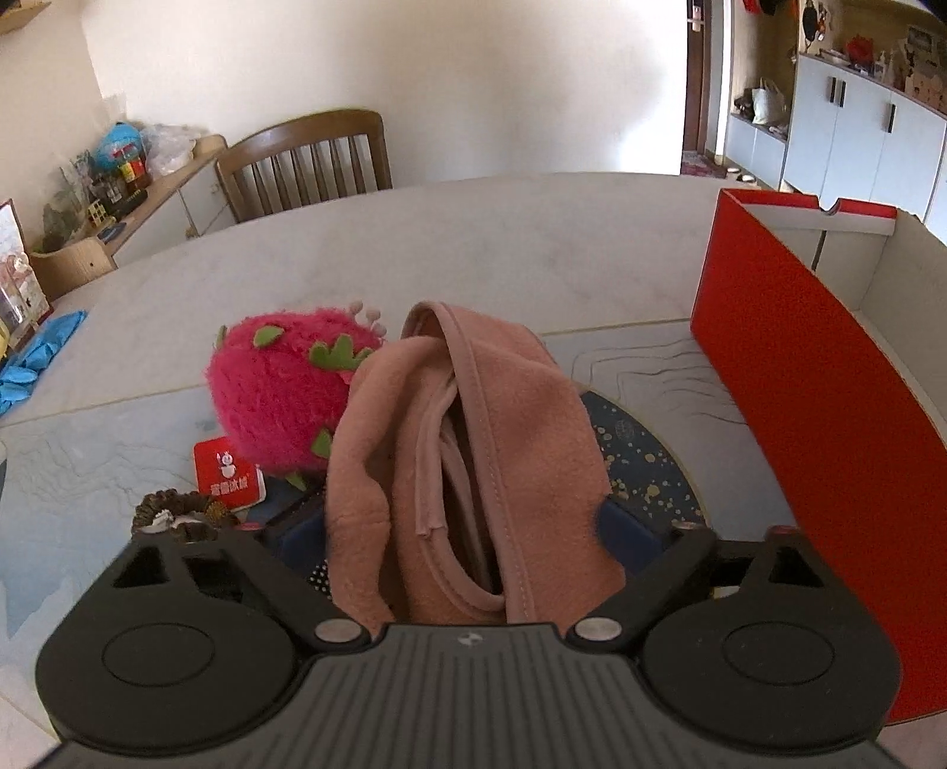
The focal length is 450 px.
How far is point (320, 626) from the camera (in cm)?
6.7
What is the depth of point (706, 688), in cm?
4.7
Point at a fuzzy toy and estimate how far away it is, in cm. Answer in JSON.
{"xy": [281, 372], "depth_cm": 19.3}
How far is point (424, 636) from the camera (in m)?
0.07
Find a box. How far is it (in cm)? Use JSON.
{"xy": [820, 319], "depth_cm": 16.2}
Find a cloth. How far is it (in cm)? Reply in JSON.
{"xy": [468, 479], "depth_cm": 17.4}
